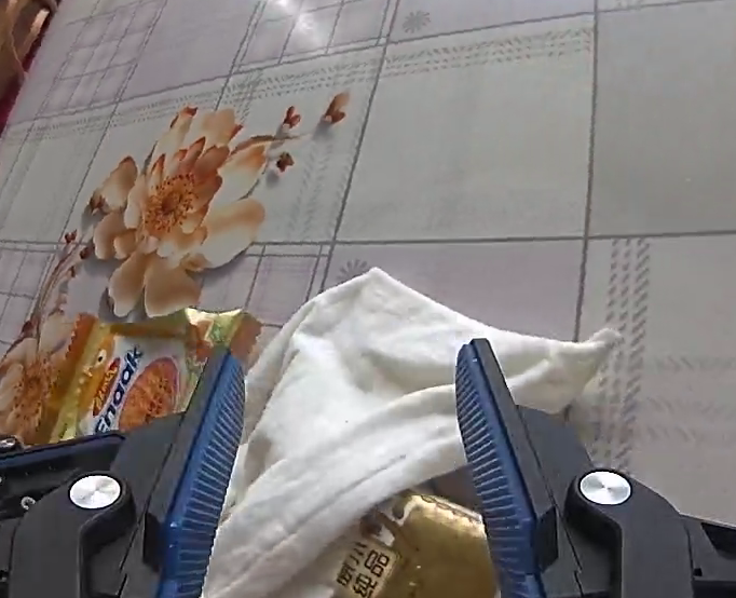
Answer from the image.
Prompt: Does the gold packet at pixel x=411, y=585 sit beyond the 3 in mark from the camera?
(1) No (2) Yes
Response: 2

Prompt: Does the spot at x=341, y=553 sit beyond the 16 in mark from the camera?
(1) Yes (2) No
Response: 2

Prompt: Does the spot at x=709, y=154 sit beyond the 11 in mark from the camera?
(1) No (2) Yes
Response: 1

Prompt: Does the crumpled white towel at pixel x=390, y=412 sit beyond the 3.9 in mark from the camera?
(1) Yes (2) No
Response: 1

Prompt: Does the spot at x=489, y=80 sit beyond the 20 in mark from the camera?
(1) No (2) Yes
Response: 1

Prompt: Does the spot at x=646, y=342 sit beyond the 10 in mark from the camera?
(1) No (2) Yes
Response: 1

